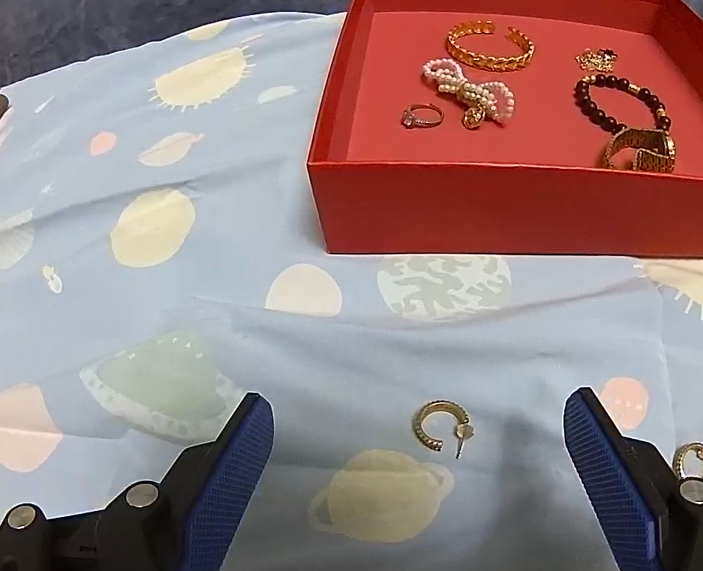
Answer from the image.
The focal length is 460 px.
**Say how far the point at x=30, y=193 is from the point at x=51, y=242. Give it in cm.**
The segment joining the point at x=30, y=193 and the point at x=51, y=242 has a length of 6.1 cm.

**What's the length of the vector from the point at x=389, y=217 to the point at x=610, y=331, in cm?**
The 3D distance between the point at x=389, y=217 and the point at x=610, y=331 comes to 9.4 cm.

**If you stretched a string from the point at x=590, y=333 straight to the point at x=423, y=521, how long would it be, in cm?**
The actual distance between the point at x=590, y=333 and the point at x=423, y=521 is close to 9.1 cm.

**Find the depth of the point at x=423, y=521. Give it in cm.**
In camera coordinates, the point at x=423, y=521 has a depth of 12.8 cm.

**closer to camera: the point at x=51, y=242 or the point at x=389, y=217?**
In the depth comparison of the point at x=51, y=242 and the point at x=389, y=217, the closer one is the point at x=389, y=217.

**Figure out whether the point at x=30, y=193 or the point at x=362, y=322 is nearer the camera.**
Between the point at x=362, y=322 and the point at x=30, y=193, the one that comes first in depth is the point at x=362, y=322.

